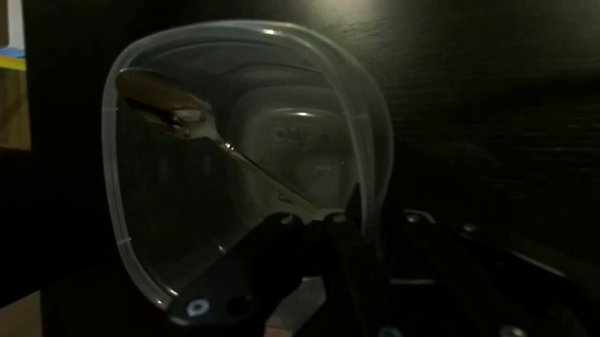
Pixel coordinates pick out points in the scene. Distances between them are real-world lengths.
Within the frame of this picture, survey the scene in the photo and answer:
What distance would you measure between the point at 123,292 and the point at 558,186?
0.461 m

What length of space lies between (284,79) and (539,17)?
0.151 m

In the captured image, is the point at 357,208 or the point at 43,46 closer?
the point at 357,208

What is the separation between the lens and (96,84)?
16.81 inches

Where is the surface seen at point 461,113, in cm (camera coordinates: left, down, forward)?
(-10.2, -3.6, 22.1)

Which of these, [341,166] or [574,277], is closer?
[574,277]

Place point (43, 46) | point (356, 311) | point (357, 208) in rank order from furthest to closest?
1. point (43, 46)
2. point (357, 208)
3. point (356, 311)

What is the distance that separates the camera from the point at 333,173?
22.0cm

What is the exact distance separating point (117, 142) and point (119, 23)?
25.7 centimetres

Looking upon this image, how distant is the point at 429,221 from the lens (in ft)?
0.420

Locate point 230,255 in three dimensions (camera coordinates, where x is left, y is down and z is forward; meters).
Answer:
(0.022, 0.026, 0.105)

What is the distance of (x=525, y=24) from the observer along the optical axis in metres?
0.200

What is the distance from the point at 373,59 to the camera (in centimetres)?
24.7

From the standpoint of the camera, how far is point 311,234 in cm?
11.8

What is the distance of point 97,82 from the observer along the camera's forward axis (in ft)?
1.392

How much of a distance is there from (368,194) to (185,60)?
0.424 ft

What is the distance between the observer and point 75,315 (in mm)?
499

